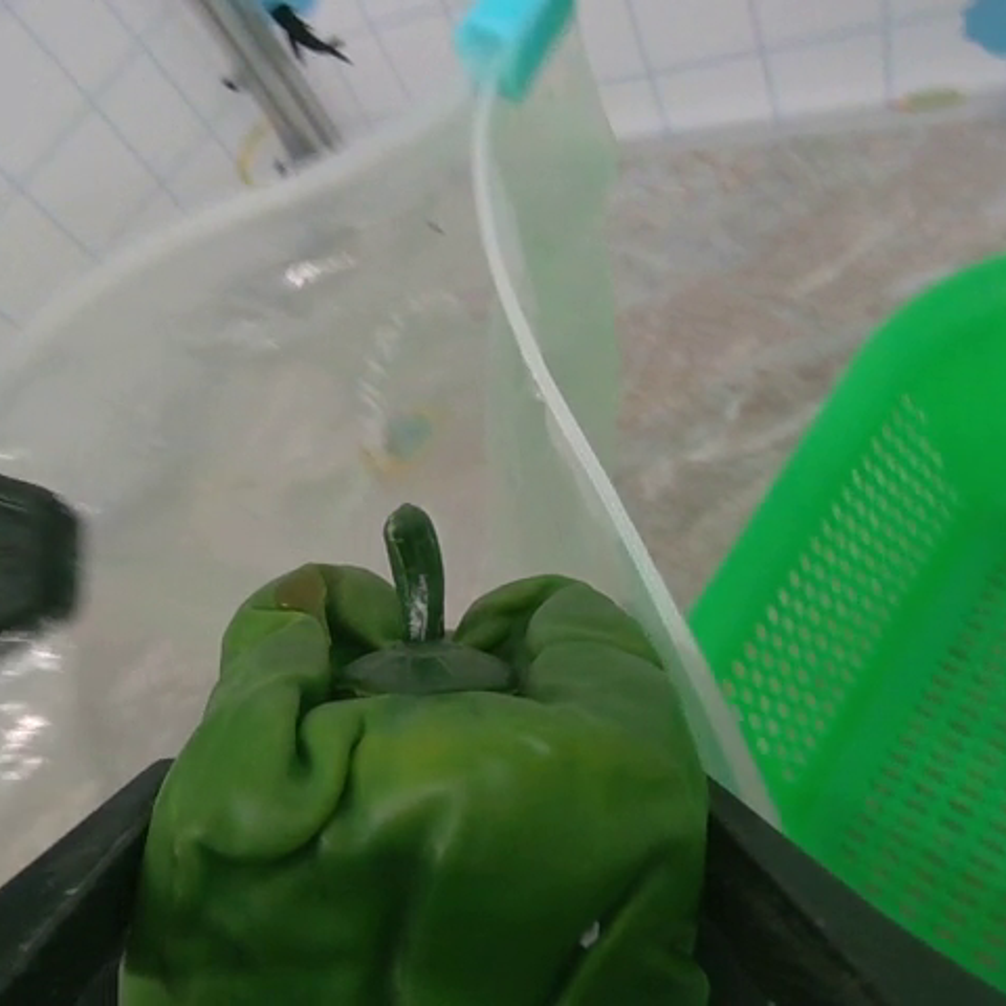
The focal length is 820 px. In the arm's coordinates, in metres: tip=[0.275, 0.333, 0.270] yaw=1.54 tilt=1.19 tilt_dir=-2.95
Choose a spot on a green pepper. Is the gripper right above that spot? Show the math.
Green pepper: pixel (416, 818)
Where the gripper would land: (421, 803)
Gap right in the image ≈ 0.012 m
Gap up in the image ≈ -0.011 m
Image right, in the arm's axes = (cos(yaw), sin(yaw)) = (cos(1.54), sin(1.54)) = (0.031, 1.000)
Image up, in the arm's axes = (-sin(yaw), cos(yaw)) = (-1.000, 0.031)
Move = gap right × image right + gap up × image up = 0.012 × (0.031, 1.000) + (-0.011) × (-1.000, 0.031) = (0.011, 0.012) m
New position = tip + move = (0.275, 0.333) + (0.011, 0.012) = (0.286, 0.345) m
Distance to move = √(0.011² + 0.012²) = 0.016 m
Lined up (within 0.02 m)? 0.016 < 0.02, so yes
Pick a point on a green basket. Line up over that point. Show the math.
Green basket: pixel (942, 629)
Where the gripper would land: (421, 803)
Gap right in the image ≈ 0.087 m
Gap up in the image ≈ 0.126 m
Image right, in the arm's axes = (cos(yaw), sin(yaw)) = (cos(1.54), sin(1.54)) = (0.031, 1.000)
Image up, in the arm's axes = (-sin(yaw), cos(yaw)) = (-1.000, 0.031)
Move = gap right × image right + gap up × image up = 0.087 × (0.031, 1.000) + 0.126 × (-1.000, 0.031) = (-0.123, 0.091) m
New position = tip + move = (0.275, 0.333) + (-0.123, 0.091) = (0.152, 0.424) m
Distance to move = √((-0.123)² + 0.091²) = 0.153 m
Lined up to begin with (within 0.02 m)? 0.153 ≥ 0.02, so no
